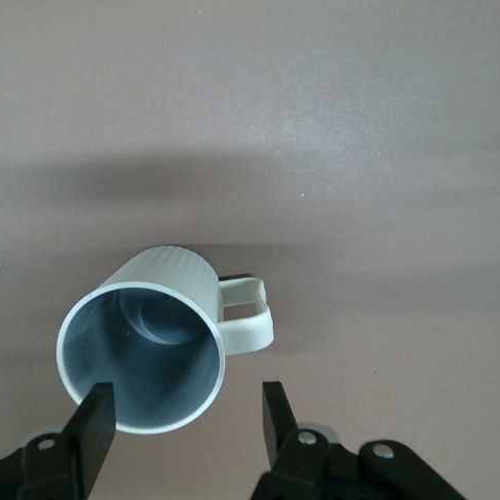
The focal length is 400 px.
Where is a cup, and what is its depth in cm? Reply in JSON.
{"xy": [151, 333], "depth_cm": 29.1}
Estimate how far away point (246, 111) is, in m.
0.261
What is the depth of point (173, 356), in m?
0.272
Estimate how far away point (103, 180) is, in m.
0.276
